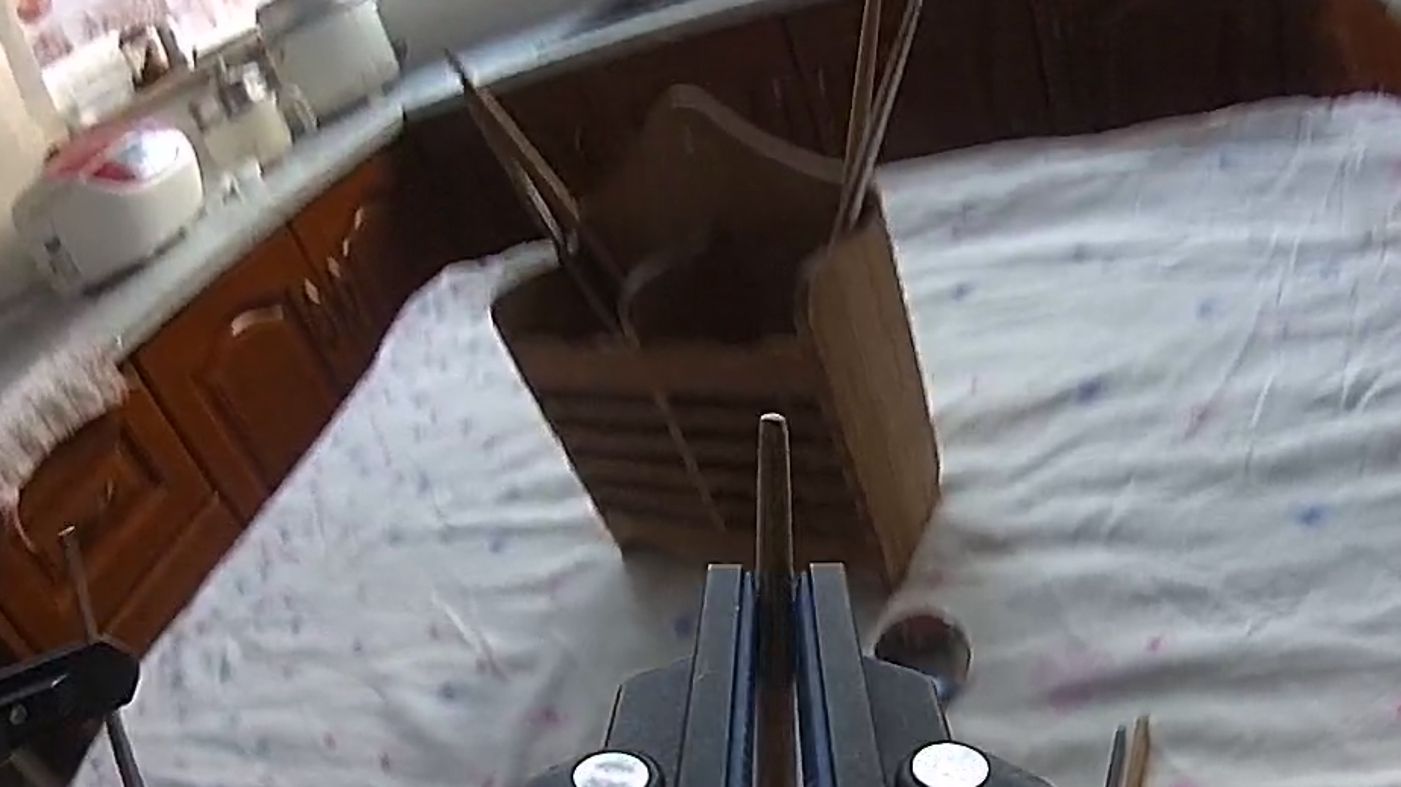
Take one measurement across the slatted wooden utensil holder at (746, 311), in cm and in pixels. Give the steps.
Real span ≈ 18.5 cm
Edge pixels: (589, 239), (927, 518)
Apparent span = sqrt((927 - 589)^2 + (518 - 239)^2) = 438 px
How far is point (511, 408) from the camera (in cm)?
57.4
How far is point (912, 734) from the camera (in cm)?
8.7
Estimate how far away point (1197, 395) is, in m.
0.386
